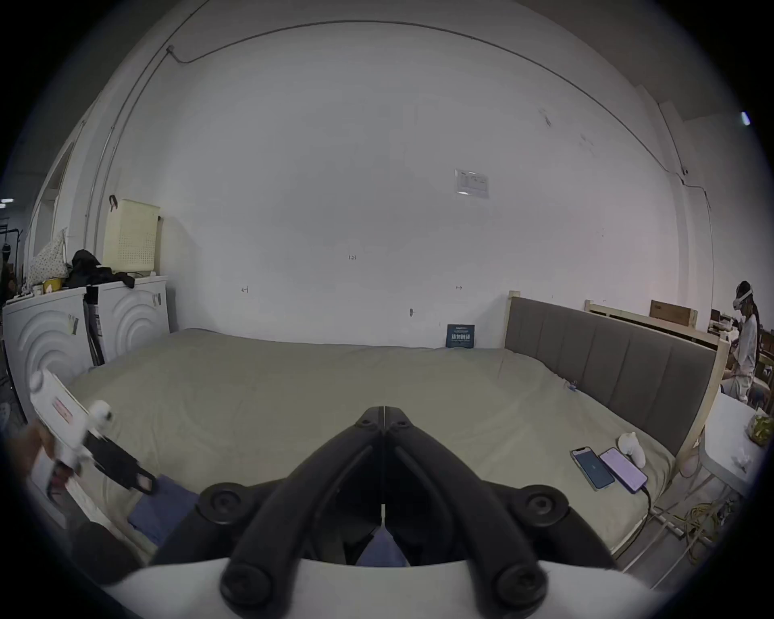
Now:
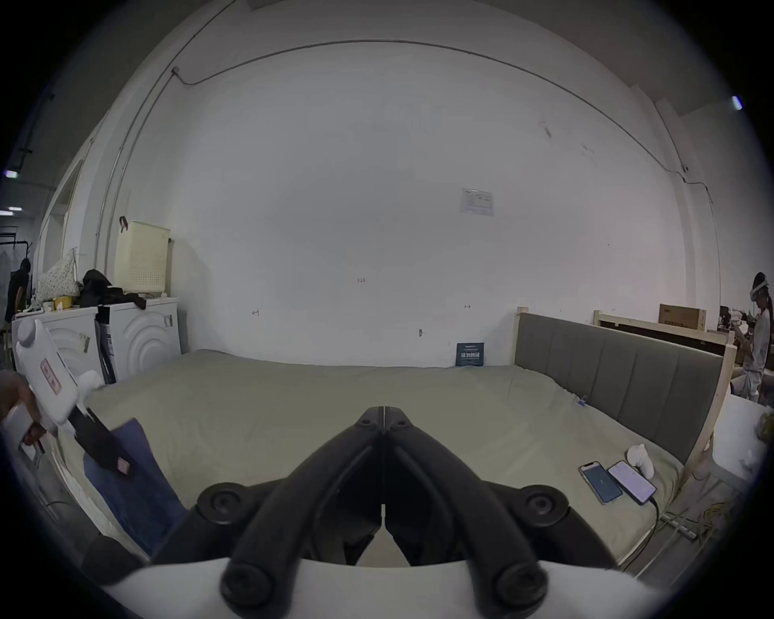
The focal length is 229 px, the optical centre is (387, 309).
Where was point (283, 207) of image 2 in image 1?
[275, 183]
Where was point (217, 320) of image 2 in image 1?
[206, 298]
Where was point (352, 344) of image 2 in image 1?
[342, 322]
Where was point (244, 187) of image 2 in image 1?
[236, 164]
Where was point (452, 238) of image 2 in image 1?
[446, 219]
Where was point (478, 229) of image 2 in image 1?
[473, 212]
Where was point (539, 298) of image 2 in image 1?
[531, 284]
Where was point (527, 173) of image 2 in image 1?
[524, 160]
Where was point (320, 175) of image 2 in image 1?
[315, 151]
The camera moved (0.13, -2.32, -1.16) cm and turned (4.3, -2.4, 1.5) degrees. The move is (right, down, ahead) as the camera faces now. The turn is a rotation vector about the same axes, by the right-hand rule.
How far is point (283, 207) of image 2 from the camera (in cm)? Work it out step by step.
Match in image 1: (275, 183)
Lens distortion: too large to triangulate
Estimated depth: about 118.6 cm
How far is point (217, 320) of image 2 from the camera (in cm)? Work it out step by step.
Match in image 1: (206, 298)
Lens distortion: too large to triangulate
Estimated depth: about 122.4 cm
